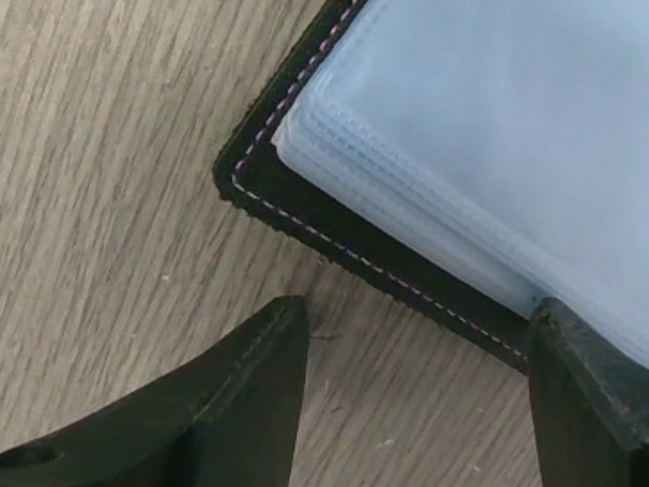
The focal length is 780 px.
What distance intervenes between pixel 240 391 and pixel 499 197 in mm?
58

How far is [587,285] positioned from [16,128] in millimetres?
104

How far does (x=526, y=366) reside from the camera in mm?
142

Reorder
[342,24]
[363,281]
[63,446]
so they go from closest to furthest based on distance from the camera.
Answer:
1. [63,446]
2. [342,24]
3. [363,281]

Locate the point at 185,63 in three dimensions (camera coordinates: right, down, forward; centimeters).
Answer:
(-2.3, -3.0, 13.4)

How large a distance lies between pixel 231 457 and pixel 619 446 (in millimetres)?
45

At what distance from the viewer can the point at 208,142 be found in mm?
140

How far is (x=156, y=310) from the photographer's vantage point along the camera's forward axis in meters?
0.154

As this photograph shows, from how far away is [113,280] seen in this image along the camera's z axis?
0.152 meters

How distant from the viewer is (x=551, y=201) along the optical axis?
0.430 feet

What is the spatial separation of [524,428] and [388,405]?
0.030 m

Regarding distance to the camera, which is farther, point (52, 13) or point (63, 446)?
point (52, 13)

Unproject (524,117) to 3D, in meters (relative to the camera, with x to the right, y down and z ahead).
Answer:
(0.033, -0.021, 0.125)

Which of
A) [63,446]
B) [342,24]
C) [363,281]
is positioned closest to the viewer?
[63,446]

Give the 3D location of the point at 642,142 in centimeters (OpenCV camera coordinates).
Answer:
(5.5, -1.7, 12.6)

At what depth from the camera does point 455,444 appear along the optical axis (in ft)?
0.548

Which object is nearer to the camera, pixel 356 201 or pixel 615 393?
pixel 615 393

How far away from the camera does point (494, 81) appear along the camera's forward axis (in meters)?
0.123

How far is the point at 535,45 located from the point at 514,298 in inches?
1.83

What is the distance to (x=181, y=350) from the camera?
0.158 m

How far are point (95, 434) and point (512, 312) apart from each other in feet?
0.271

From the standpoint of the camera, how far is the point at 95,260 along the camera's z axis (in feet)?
0.492
